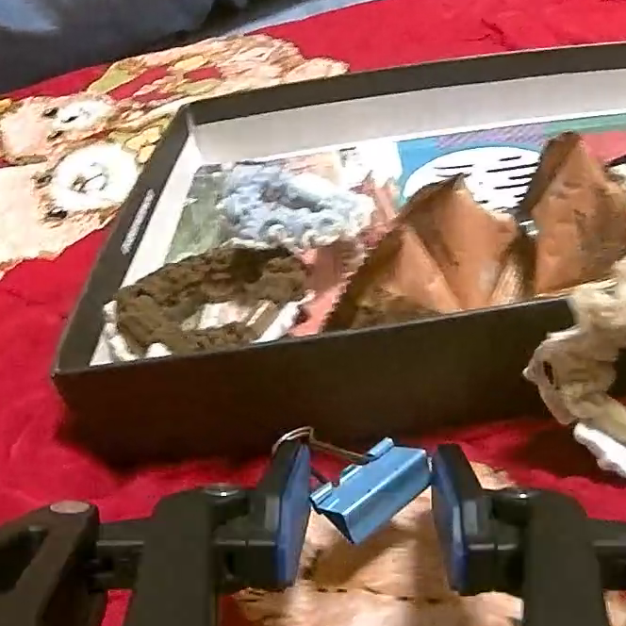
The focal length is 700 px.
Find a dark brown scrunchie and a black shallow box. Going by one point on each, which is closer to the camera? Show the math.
Dark brown scrunchie: pixel (154, 308), depth ≈ 22.2 cm
Black shallow box: pixel (364, 386), depth ≈ 19.2 cm
Depths: 19.2 < 22.2
Closer: black shallow box
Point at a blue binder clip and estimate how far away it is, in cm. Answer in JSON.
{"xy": [379, 483], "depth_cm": 14.7}
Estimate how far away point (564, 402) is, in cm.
17.9
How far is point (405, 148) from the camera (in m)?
0.345
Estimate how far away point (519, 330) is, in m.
0.184
